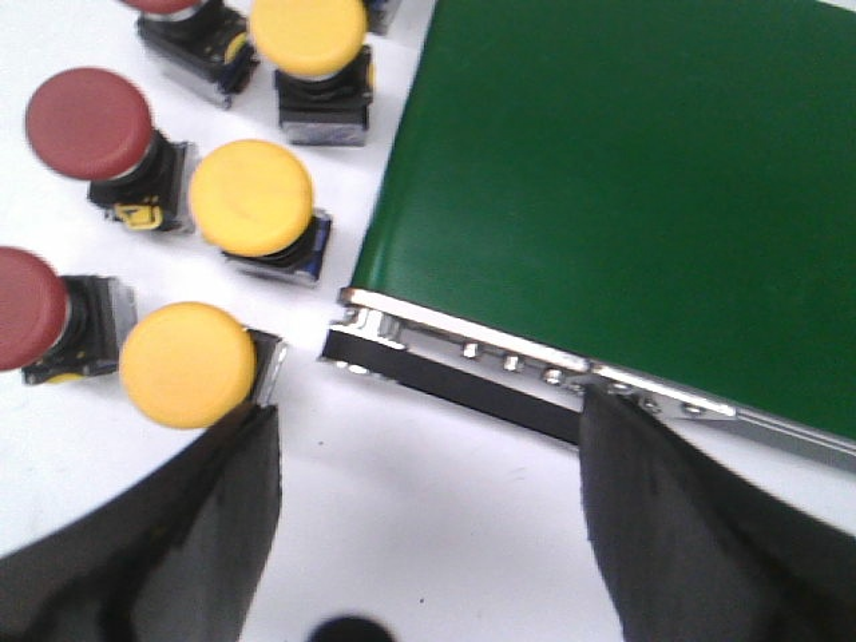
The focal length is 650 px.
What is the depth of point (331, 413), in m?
0.268
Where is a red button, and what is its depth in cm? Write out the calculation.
Location: (87, 114)
Endpoints: (26, 124), (151, 124)
Size in the image = 151 - 26 = 125 px
Real size ≈ 3.7 cm
Distance from the camera = focal length × real size / size in the image = 650 × 3.7 / 125 = 19.2 cm
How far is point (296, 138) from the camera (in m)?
0.278
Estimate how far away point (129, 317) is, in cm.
25.9
